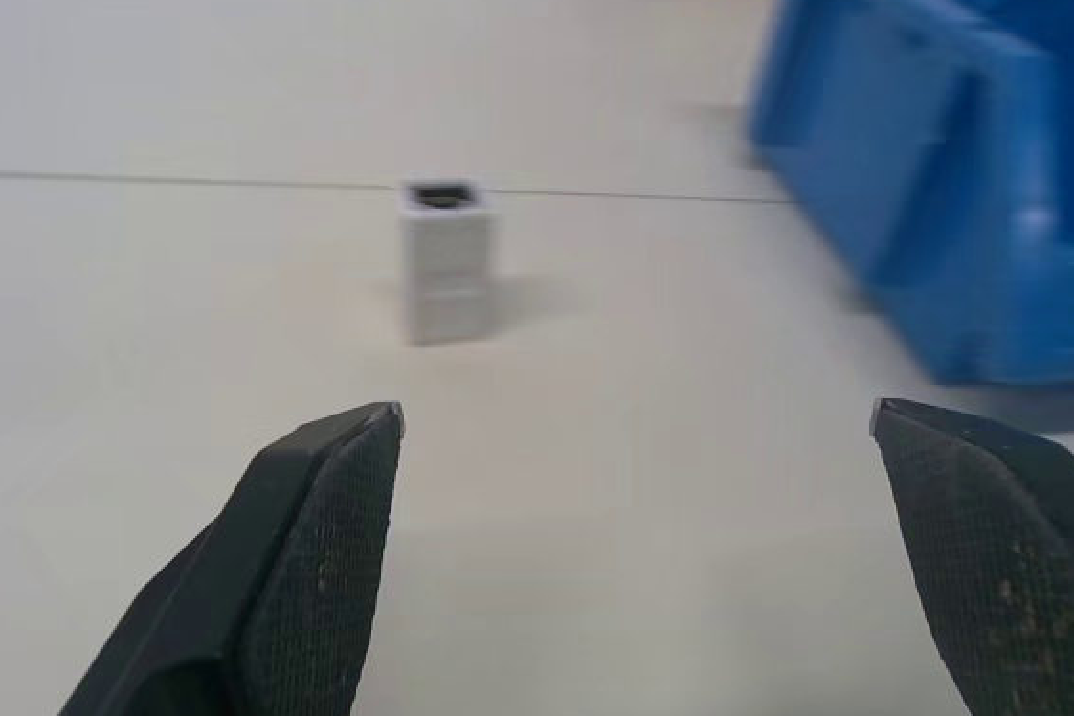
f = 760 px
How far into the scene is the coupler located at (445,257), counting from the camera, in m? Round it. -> 0.17 m
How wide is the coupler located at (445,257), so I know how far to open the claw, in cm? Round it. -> 2 cm
